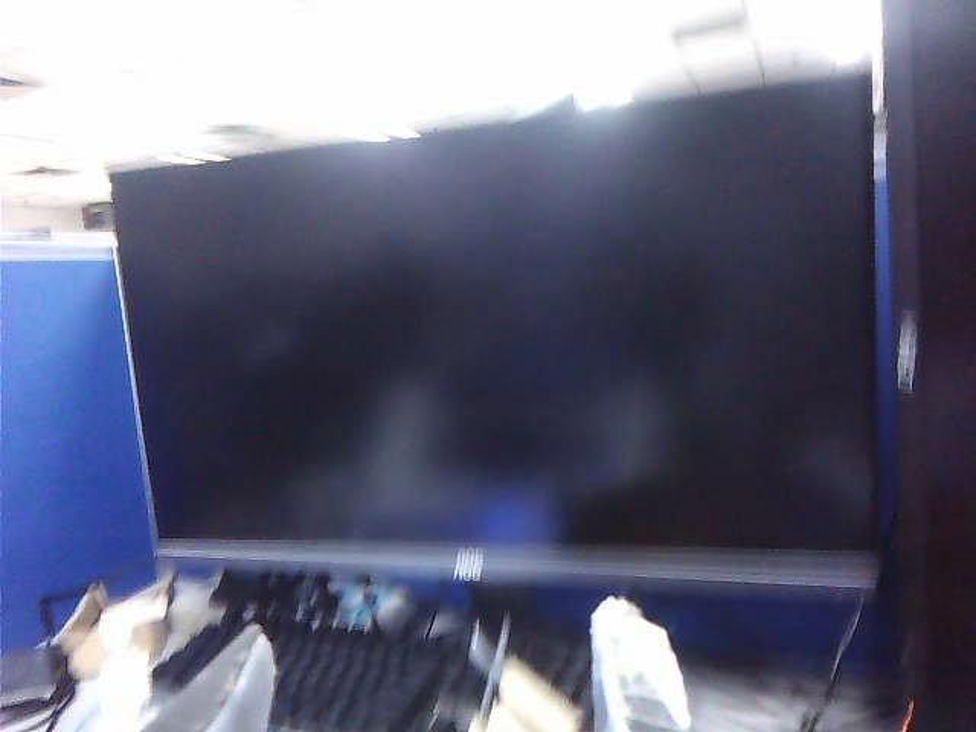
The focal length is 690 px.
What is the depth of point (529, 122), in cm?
52.6
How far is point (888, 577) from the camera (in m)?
0.507
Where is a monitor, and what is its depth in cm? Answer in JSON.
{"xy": [490, 334], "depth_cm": 55.6}
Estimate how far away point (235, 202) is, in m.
0.593
